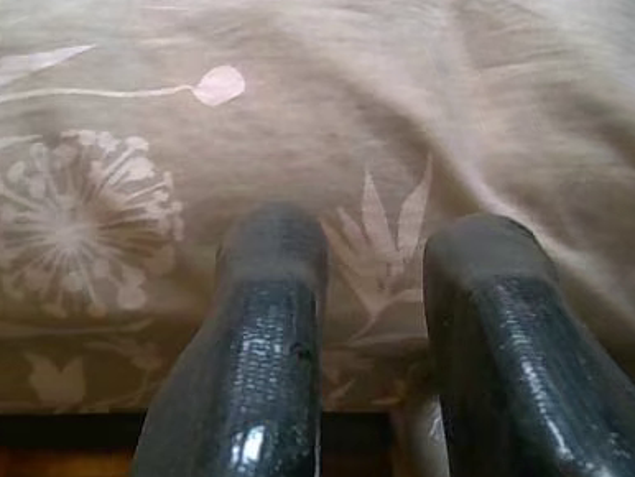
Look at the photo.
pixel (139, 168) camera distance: 11.0 inches
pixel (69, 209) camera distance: 11.0 inches
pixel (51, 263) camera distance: 11.0 inches
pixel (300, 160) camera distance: 10.8 inches
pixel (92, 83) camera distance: 11.4 inches
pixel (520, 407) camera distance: 2.4 inches
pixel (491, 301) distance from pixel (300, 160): 8.2 inches
